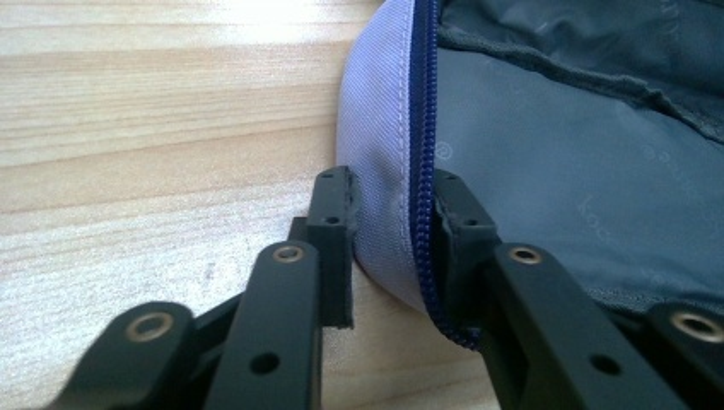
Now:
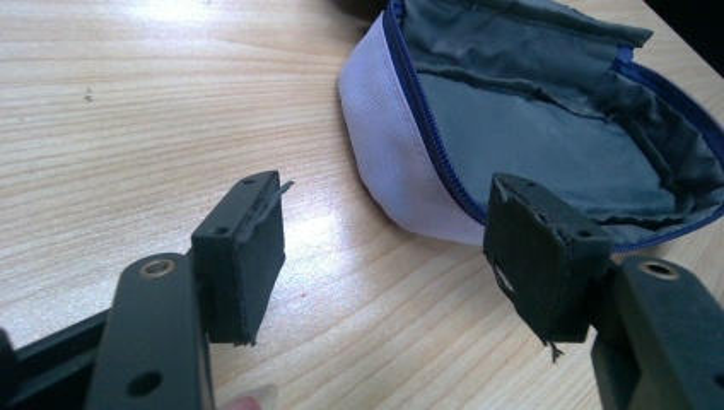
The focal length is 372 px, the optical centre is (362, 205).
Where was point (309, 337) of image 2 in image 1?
out of view
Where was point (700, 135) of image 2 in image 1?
out of view
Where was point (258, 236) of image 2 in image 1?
on the gripper
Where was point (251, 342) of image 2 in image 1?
on the gripper
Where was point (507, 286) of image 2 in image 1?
on the gripper
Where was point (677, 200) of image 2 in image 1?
out of view
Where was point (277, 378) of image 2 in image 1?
out of view
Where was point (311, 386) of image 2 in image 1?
out of view
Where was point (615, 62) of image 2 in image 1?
out of view
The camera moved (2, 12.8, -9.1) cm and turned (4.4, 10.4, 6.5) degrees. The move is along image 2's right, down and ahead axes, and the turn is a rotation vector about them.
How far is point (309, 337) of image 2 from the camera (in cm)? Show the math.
Same point in image 1: out of view, so can't triangulate
Estimated depth: about 11.9 cm
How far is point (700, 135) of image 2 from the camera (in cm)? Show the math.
Same point in image 1: out of view, so can't triangulate
Estimated depth: about 22.6 cm
